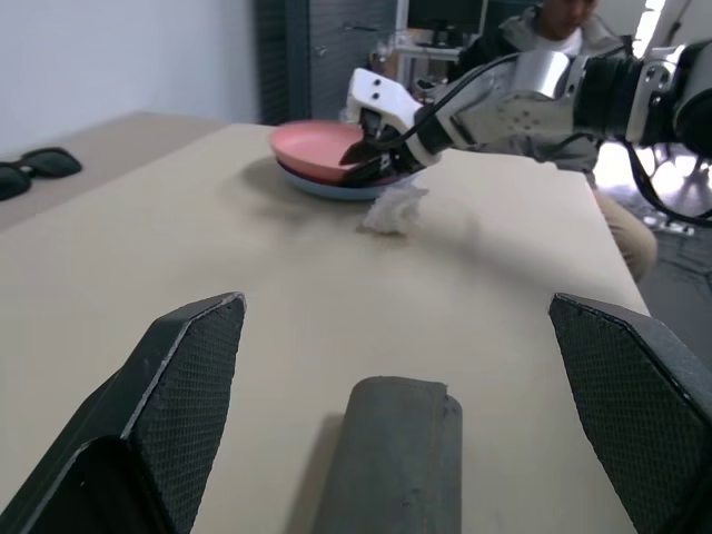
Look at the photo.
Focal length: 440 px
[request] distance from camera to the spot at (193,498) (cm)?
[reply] Around 7.1 centimetres.
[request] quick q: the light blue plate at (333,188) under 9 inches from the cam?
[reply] No.
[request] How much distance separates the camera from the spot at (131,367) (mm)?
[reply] Around 66 millimetres.
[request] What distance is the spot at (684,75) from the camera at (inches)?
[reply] Around 11.9 inches.
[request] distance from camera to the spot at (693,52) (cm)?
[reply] Around 30.2 centimetres.
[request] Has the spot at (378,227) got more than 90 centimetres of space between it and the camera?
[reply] No.
